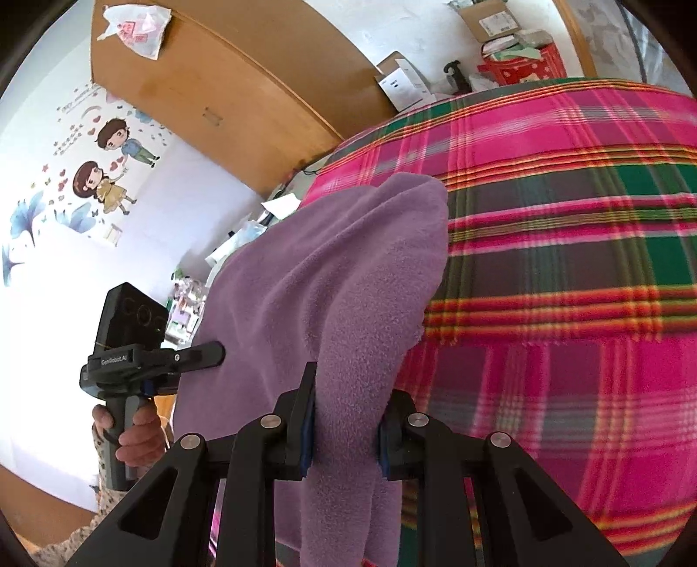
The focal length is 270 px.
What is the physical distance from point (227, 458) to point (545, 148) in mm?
303

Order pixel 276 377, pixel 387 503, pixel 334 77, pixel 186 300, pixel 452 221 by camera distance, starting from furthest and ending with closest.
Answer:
pixel 186 300 > pixel 334 77 > pixel 452 221 > pixel 276 377 > pixel 387 503

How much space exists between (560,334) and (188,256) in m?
1.574

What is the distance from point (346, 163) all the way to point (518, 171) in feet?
0.950

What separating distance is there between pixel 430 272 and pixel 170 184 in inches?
62.39

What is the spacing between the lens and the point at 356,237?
134 mm

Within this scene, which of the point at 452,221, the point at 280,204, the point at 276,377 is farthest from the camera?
the point at 280,204

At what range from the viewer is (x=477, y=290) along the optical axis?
0.171 metres

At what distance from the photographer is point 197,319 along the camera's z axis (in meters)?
1.020

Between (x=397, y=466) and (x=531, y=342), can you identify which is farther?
(x=531, y=342)

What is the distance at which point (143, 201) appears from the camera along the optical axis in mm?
1068

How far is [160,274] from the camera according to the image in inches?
47.25

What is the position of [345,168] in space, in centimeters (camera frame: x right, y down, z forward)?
(-0.3, -20.7, 39.5)

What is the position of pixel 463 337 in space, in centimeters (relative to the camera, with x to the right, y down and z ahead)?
(7.6, 2.5, 16.4)

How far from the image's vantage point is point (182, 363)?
166mm

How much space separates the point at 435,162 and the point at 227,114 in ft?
3.495

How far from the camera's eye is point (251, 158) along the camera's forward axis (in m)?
1.154

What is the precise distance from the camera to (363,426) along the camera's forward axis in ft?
0.271

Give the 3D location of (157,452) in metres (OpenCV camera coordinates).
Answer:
(-0.150, 0.122, 0.146)

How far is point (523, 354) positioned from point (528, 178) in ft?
0.486

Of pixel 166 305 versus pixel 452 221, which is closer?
pixel 452 221

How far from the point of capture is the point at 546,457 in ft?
0.310

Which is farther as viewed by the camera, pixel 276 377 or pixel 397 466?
pixel 276 377
